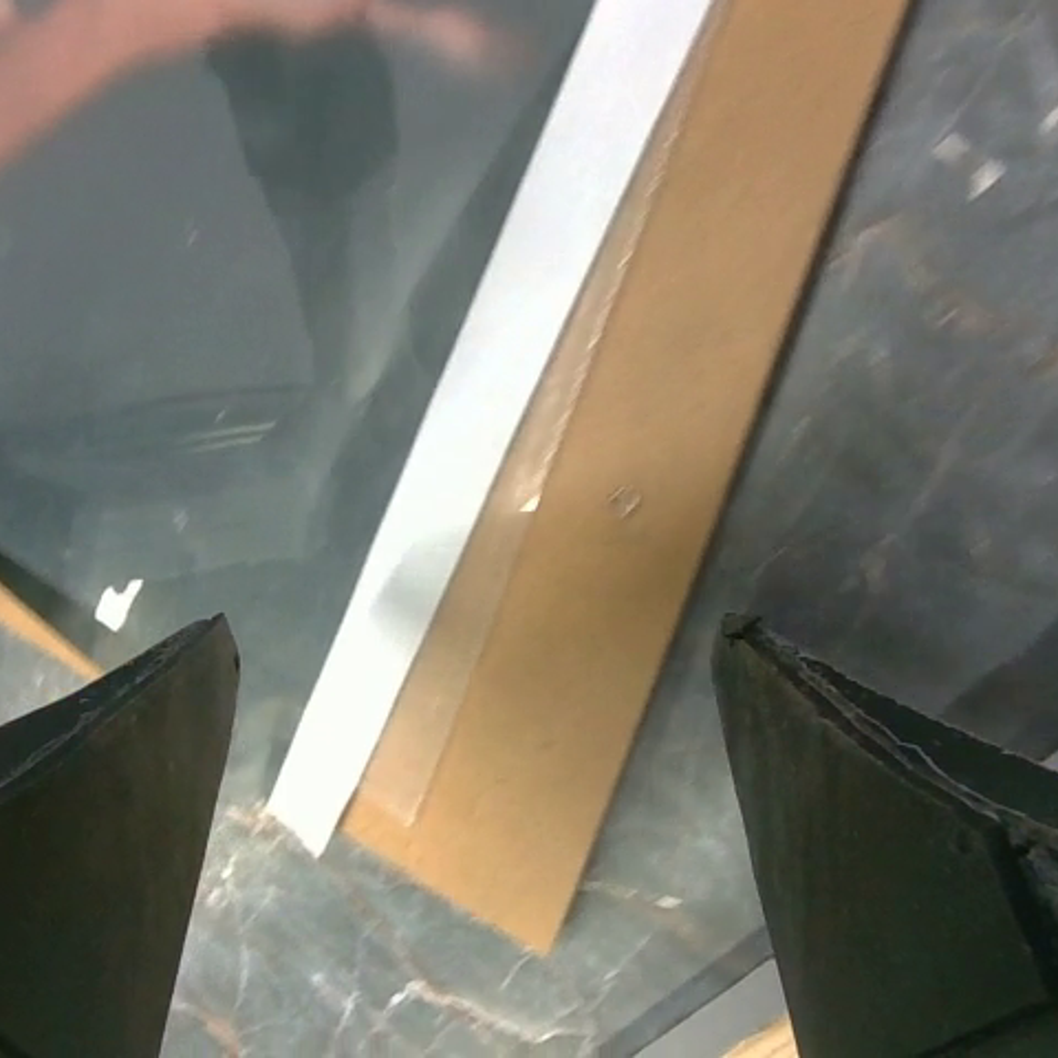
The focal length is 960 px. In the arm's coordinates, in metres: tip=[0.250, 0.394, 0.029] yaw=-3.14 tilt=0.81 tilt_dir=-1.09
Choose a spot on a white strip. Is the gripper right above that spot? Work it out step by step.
White strip: at (492, 331)
Spot straight below the gripper: (523, 610)
Error right in the image ~ -0.006 m
Error up in the image ~ 0.048 m
Image right, in the arm's axes = (cos(yaw), sin(yaw)) = (cos(-3.14), sin(-3.14)) = (-1.000, -0.002)
Image up, in the arm's axes = (-sin(yaw), cos(yaw)) = (0.002, -1.000)
Move = error right * image right + error up * image up = -0.006 * (-1.000, -0.002) + 0.048 * (0.002, -1.000) = (0.006, -0.048) m
Goal = tip + move = (0.250, 0.394) + (0.006, -0.048) = (0.256, 0.346) m
Distance to move = sqrt(0.006**2 + (-0.048)**2) = 0.048 m
Lined up (within 0.02 m)? 0.048 >= 0.02, so no
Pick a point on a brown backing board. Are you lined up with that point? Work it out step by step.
Brown backing board: at (732, 197)
Spot straight below the gripper: (523, 610)
Error right in the image ~ 0.033 m
Error up in the image ~ 0.067 m
Image right, in the arm's axes = (cos(yaw), sin(yaw)) = (cos(-3.14), sin(-3.14)) = (-1.000, -0.002)
Image up, in the arm's axes = (-sin(yaw), cos(yaw)) = (0.002, -1.000)
Move = error right * image right + error up * image up = 0.033 * (-1.000, -0.002) + 0.067 * (0.002, -1.000) = (-0.033, -0.067) m
Goal = tip + move = (0.250, 0.394) + (-0.033, -0.067) = (0.217, 0.327) m
Distance to move = sqrt((-0.033)**2 + (-0.067)**2) = 0.075 m
Lined up (within 0.02 m)? 0.075 >= 0.02, so no
